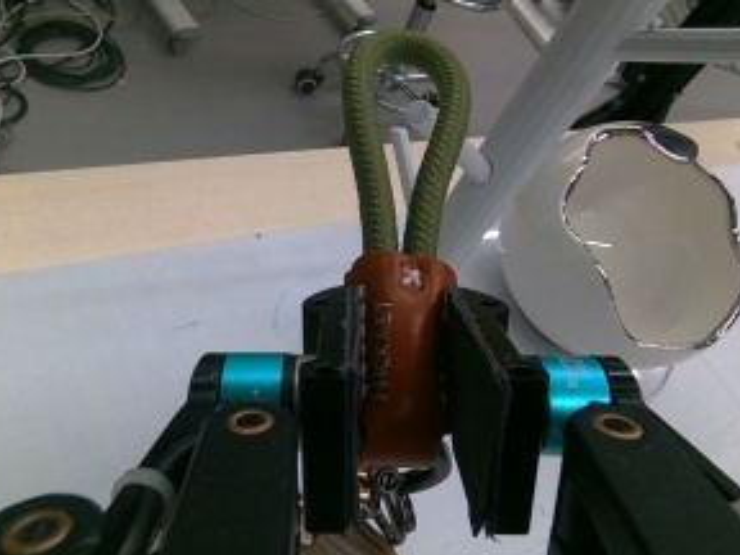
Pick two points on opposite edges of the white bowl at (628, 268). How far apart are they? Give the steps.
Physical span ≈ 13.1 cm
Edges: (545, 334), (707, 172)
Span in the image = √((707 - 545)² + (334 - 172)²) = 229 px
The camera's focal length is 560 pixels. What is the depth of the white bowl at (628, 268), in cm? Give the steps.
Distance from the camera = focal length × physical span / span in the image = 560 × 13.1 / 229 = 32.0 cm
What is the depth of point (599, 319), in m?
0.266
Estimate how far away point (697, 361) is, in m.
0.382
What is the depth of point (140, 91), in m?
1.259
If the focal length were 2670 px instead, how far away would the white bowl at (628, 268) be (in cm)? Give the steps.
Distance from the camera = focal length × physical span / span in the image = 2670 × 13.1 / 229 = 152.7 cm
